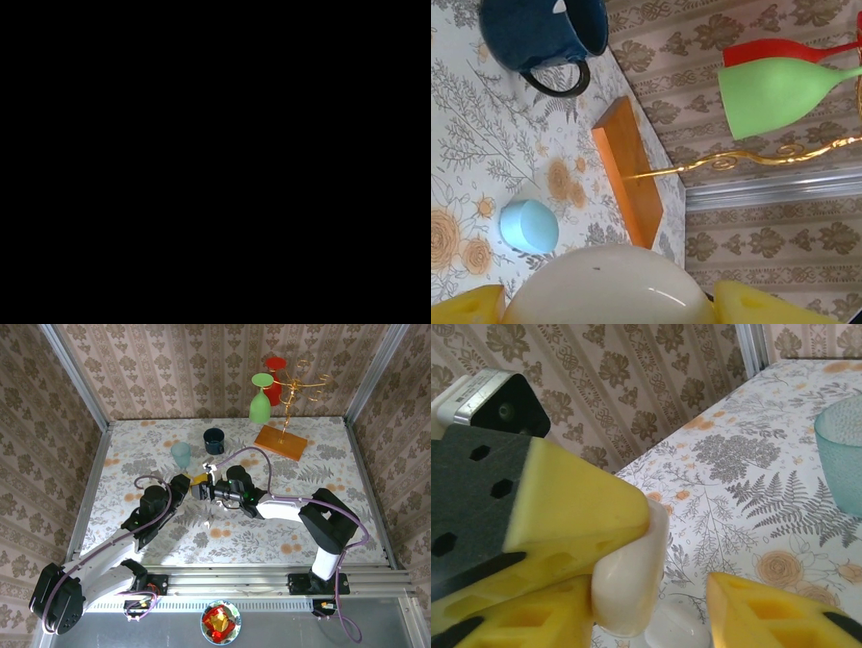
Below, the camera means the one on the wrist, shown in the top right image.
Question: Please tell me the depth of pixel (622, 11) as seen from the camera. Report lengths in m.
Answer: 0.585 meters

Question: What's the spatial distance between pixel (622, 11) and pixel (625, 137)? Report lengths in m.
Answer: 0.182 meters

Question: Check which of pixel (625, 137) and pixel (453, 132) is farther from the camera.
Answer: pixel (625, 137)

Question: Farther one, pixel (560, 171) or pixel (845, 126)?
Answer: pixel (845, 126)

